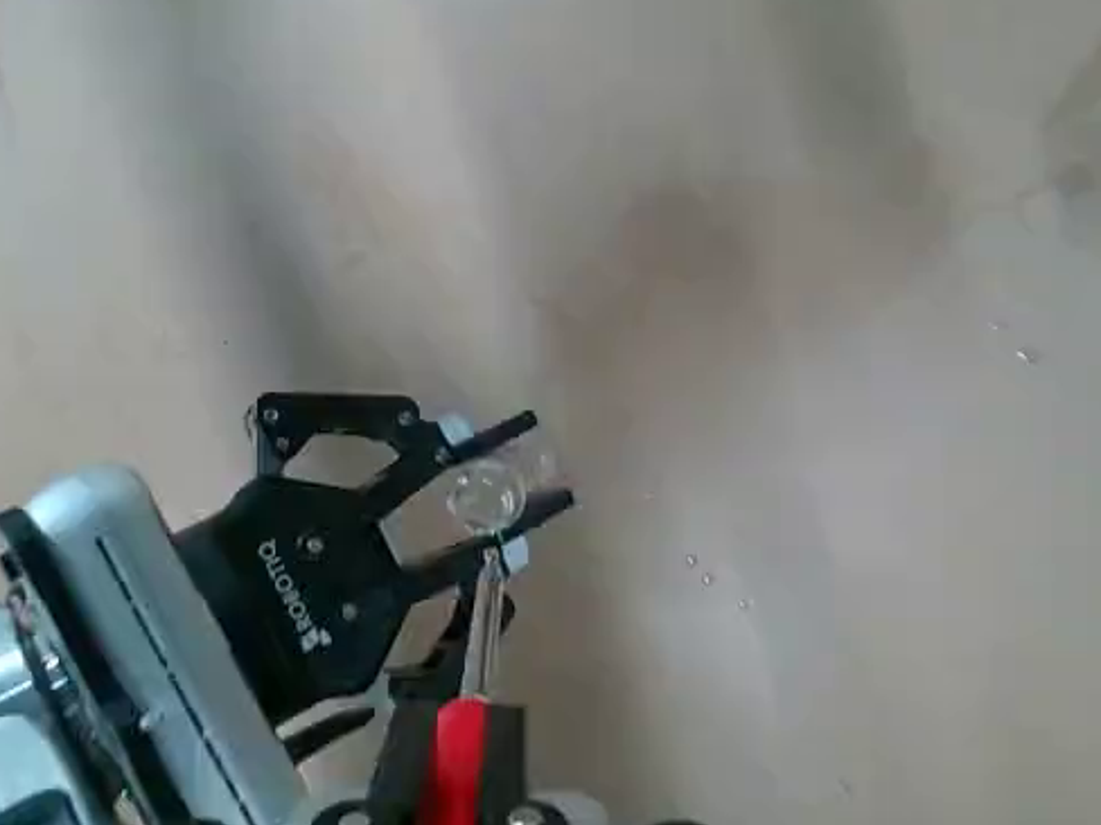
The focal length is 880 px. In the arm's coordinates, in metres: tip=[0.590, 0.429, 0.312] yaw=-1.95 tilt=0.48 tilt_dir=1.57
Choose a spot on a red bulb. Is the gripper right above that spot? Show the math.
Red bulb: pixel (454, 792)
Going straight down, the gripper lands at: (775, 388)
Offset right in the image: about 0.010 m (as if seen from straight overhead; perspective puts the point's pixel left of the landing spot)
Offset up in the image: about 0.009 m (as if seen from straight overhead; perspective puts the point's pixel below the landing spot)
Image right, in the arm's axes = (cos(yaw), sin(yaw)) = (cos(-1.95), sin(-1.95)) = (-0.370, -0.929)
Image up, in the arm's axes = (-sin(yaw), cos(yaw)) = (0.929, -0.370)
Move = offset right * image right + offset up * image up = 0.010 * (-0.370, -0.929) + 0.009 * (0.929, -0.370) = (0.005, -0.013) m
New position = tip + move = (0.590, 0.429) + (0.005, -0.013) = (0.595, 0.416) m
Distance to move = sqrt(0.005^2 + (-0.013)^2) = 0.014 m
Lined up (within 0.02 m)? 0.014 < 0.02, so yes
